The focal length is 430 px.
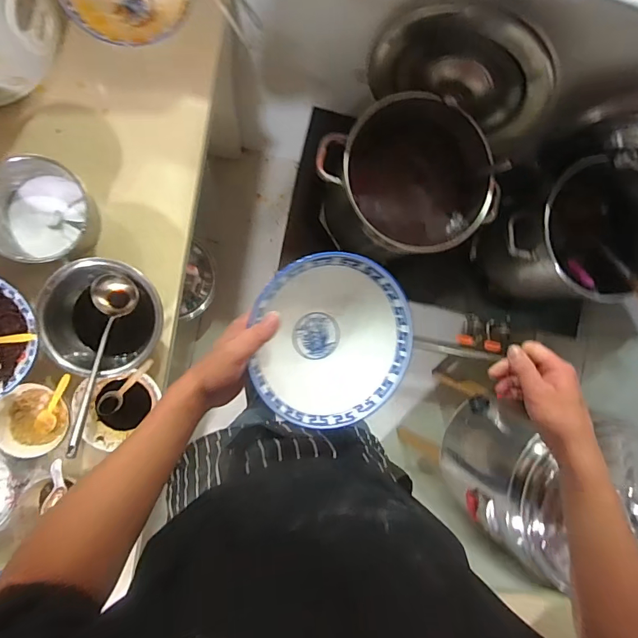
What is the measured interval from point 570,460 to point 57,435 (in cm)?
70.2

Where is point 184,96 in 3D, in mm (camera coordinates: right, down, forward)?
(-232, -383, 736)

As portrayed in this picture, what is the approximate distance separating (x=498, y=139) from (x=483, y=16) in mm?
344

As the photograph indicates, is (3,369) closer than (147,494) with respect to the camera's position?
No

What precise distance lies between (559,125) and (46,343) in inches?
41.09

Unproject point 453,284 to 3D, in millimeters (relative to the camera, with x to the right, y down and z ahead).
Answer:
(400, -103, 1276)

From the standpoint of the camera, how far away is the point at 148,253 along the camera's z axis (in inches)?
27.51

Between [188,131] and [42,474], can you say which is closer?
[42,474]

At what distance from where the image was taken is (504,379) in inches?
21.18

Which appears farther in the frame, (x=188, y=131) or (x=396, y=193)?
(x=396, y=193)

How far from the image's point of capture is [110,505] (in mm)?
383

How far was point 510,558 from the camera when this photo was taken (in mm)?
966

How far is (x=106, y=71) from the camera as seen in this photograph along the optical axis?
2.356 ft

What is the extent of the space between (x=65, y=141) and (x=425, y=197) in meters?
0.74

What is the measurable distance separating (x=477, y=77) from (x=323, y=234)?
0.48 m

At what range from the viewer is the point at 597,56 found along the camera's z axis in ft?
2.66

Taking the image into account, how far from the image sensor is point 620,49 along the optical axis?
784 millimetres

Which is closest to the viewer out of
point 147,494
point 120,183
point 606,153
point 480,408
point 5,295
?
point 147,494

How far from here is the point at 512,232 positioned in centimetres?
93.6

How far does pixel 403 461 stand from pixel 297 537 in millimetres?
1235

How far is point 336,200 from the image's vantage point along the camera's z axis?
3.597 ft

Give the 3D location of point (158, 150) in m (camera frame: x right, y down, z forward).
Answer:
(-0.268, -0.283, 0.718)

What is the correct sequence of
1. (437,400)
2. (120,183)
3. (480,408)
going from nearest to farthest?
(120,183), (480,408), (437,400)
